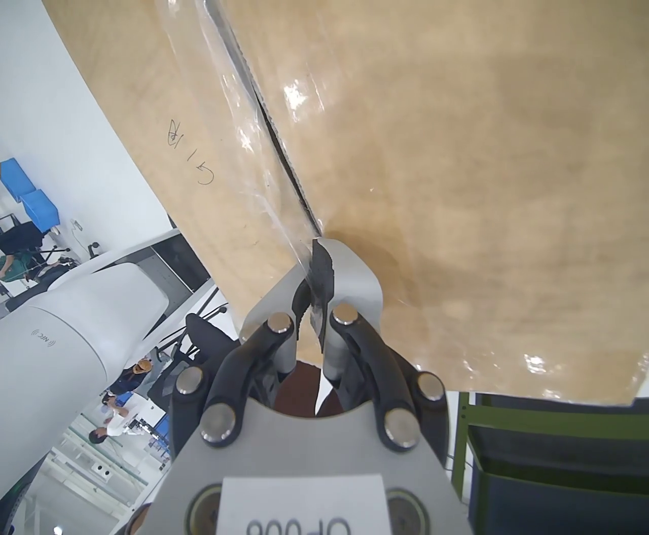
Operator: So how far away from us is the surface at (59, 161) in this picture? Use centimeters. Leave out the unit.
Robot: 184.7
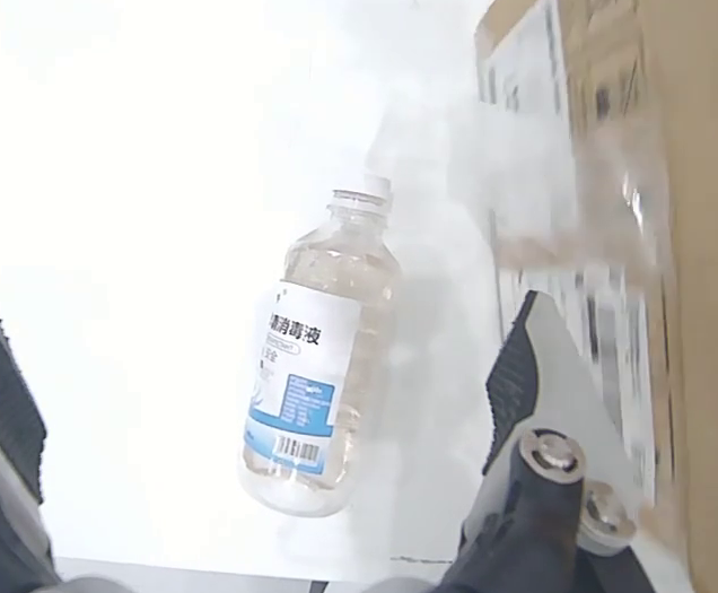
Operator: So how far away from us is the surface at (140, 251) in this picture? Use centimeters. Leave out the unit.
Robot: 32.3
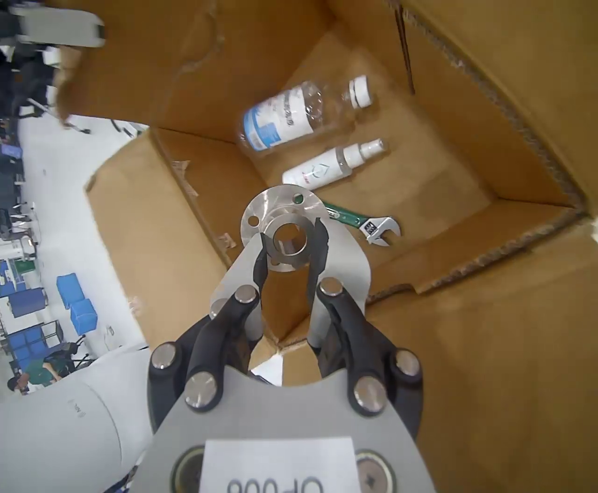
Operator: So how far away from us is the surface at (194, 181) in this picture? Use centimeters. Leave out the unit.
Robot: 25.6
